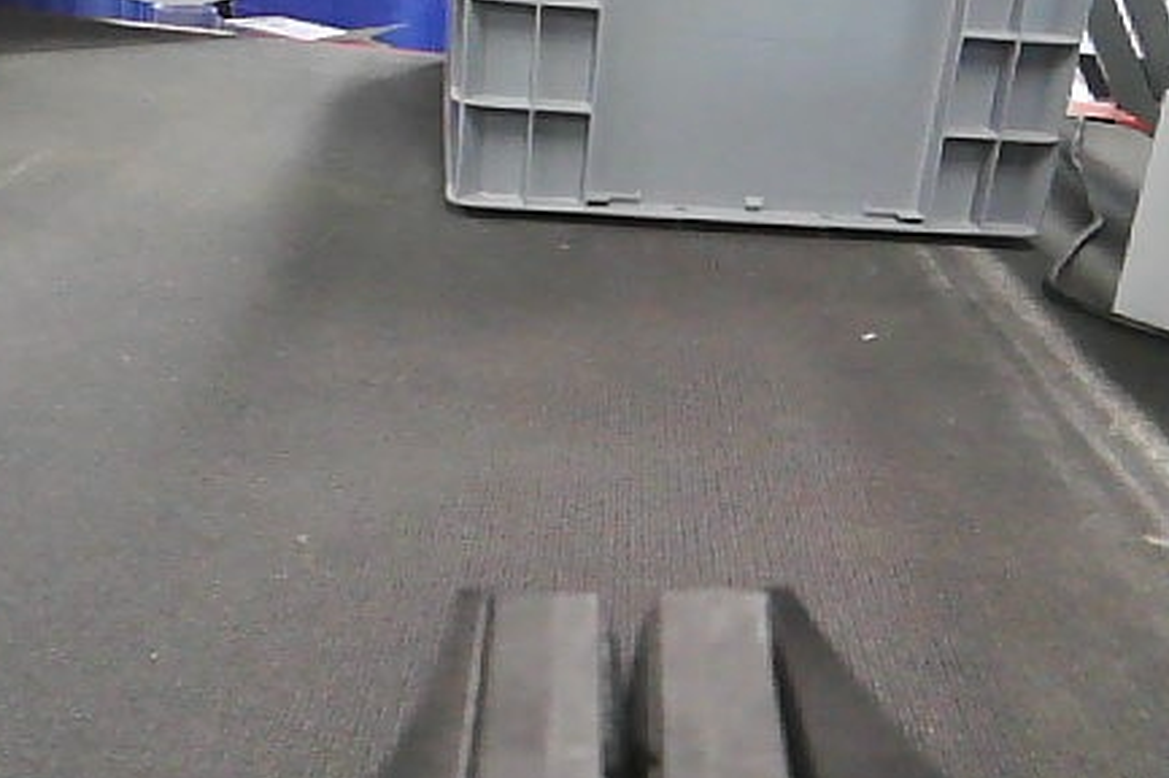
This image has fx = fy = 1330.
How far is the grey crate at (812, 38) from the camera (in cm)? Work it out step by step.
Actual span ≈ 39.1 cm
Endpoints: (454, 17), (1079, 55)
Span in pixels = √((1079 − 454)² + (55 − 17)²) = 626 px
Depth = focal length × actual span ÷ span in pixels = 1330 × 39.1 ÷ 626 = 83.1 cm
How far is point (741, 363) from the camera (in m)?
0.654
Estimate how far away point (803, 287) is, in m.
0.775
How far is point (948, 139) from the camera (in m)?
0.864
